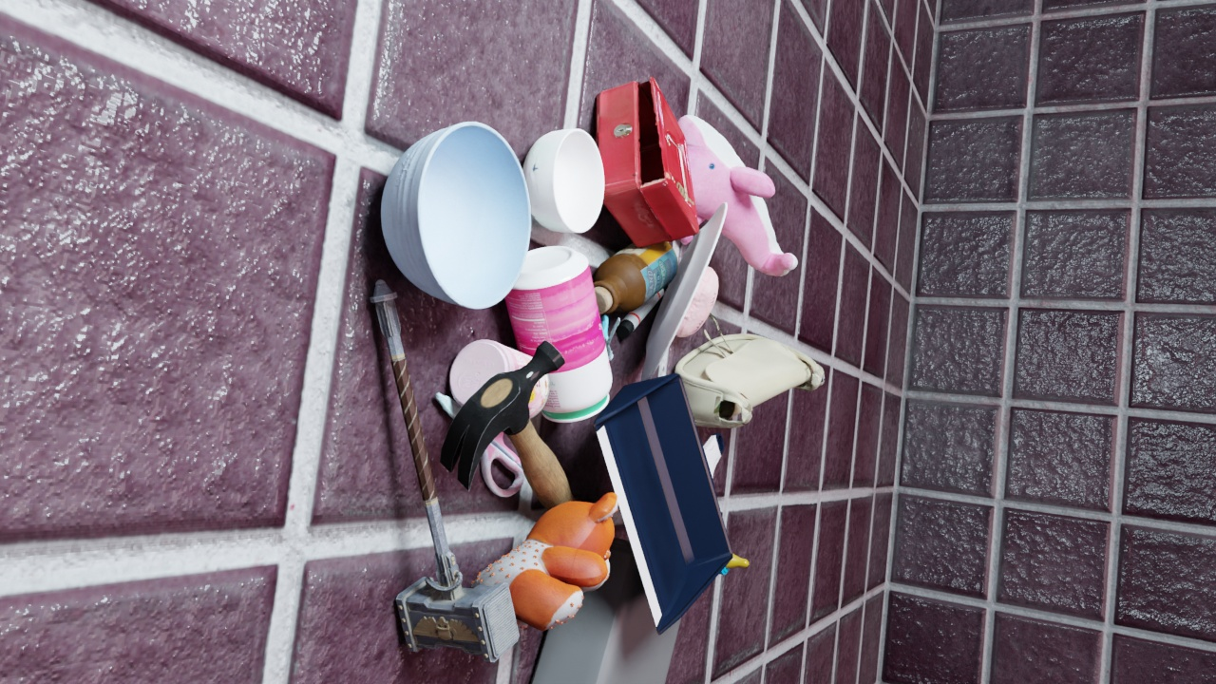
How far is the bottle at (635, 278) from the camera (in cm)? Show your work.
Opposite edges: (593, 273), (676, 273)
Actual size ≈ 9.7 cm
Size in the image = 676 − 593 = 83 px
Focal length ≈ 870 px
Depth = focal length × actual size ÷ size in the image = 870 × 9.7 ÷ 83 = 101.7 cm
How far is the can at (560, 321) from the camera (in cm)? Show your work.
Opposite edges: (541, 246), (577, 421)
Actual size ≈ 18.0 cm
Size in the image = √((577 − 541)² + (421 − 246)²) = 179 px
Depth = focal length × actual size ÷ size in the image = 870 × 18.0 ÷ 179 = 87.5 cm
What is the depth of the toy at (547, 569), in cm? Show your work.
Opposite edges: (512, 604), (617, 505)
Actual size ≈ 13.9 cm
Size in the image = √((617 − 512)² + (604 − 505)²) = 144 px
Depth = focal length × actual size ÷ size in the image = 870 × 13.9 ÷ 144 = 84.0 cm
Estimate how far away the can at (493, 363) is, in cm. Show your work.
Opposite edges: (450, 368), (549, 385)
Actual size ≈ 9.4 cm
Size in the image = √((549 − 450)² + (385 − 368)²) = 100 px
Depth = focal length × actual size ÷ size in the image = 870 × 9.4 ÷ 100 = 81.8 cm
